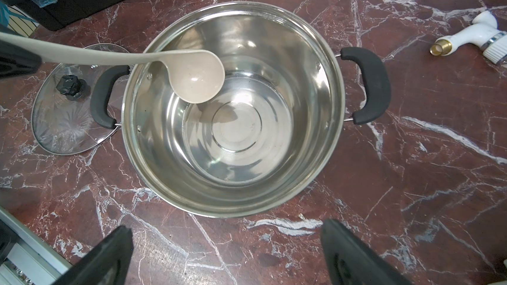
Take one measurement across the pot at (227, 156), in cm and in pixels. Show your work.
Actual span ≈ 25.4 cm
Edges: (151, 188), (316, 30)
Span in the image = √((316 − 151)² + (188 − 30)²) = 228 px
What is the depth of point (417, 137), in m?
0.288
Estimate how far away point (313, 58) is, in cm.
24.7
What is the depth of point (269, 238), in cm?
27.5
